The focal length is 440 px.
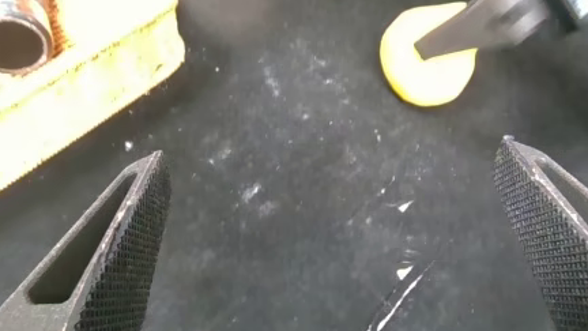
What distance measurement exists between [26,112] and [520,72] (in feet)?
1.23

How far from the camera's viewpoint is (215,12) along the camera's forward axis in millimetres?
362

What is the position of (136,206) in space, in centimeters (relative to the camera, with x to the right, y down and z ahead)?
(-3.6, 0.9, 10.0)

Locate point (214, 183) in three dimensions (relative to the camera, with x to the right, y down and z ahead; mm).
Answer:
(-54, 12, 297)

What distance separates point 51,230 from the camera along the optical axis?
269mm

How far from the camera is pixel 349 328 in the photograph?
26.6cm

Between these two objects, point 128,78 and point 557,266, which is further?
point 128,78

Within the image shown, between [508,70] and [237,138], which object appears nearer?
[237,138]

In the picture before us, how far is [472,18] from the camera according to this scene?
239 mm

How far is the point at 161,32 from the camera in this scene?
0.974ft

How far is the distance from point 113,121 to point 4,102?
0.266 ft

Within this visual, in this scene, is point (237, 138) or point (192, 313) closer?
point (192, 313)

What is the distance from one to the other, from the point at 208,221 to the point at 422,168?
159 millimetres

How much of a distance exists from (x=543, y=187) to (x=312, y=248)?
202mm

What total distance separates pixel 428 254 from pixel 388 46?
0.507 ft

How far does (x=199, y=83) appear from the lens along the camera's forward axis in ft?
1.08

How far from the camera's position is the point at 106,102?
29.7 cm

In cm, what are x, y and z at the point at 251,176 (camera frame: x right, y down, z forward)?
(-2.9, 0.8, 30.3)

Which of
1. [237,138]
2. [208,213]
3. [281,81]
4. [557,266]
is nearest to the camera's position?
[557,266]

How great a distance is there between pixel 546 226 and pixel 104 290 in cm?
9.1

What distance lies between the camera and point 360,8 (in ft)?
1.27

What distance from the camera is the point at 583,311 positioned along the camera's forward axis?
3.20 inches

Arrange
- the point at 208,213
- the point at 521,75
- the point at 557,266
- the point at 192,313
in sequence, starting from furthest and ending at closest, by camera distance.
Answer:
the point at 521,75
the point at 208,213
the point at 192,313
the point at 557,266
